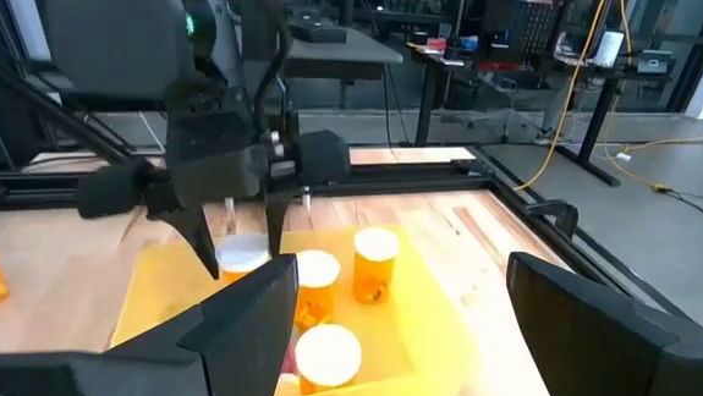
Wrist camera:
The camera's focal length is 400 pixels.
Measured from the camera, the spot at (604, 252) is 1.92 metres away.
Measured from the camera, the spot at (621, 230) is 2.11 metres away.
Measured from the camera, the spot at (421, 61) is 2.36 metres away.
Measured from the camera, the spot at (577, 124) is 3.44 metres away.
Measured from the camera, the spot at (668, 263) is 1.87 metres away.
